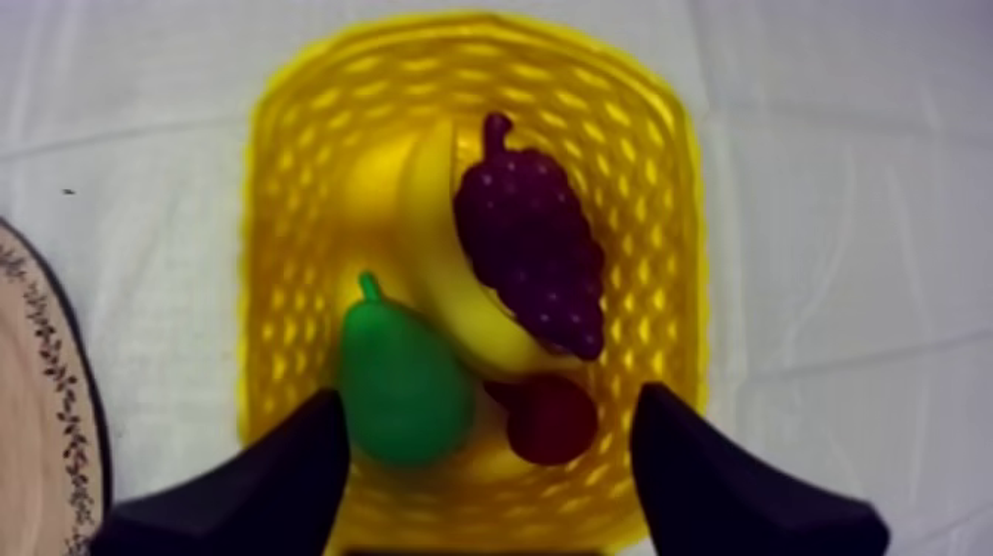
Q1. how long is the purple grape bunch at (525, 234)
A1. Judging from the image, the purple grape bunch at (525, 234) is about 11.5 cm long.

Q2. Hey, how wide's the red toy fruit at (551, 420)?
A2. The width across the red toy fruit at (551, 420) works out to 4.0 cm.

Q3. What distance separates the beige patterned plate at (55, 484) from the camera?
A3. In this image, the depth of the beige patterned plate at (55, 484) is roughly 24.7 cm.

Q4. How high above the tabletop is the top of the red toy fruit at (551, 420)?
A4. Measured up from the tabletop, the highest point of the red toy fruit at (551, 420) is at 5.9 cm.

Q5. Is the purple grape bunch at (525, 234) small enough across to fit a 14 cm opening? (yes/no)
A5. Yes.

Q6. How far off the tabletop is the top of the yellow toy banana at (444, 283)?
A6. Measured up from the tabletop, the highest point of the yellow toy banana at (444, 283) is at 3.2 cm.

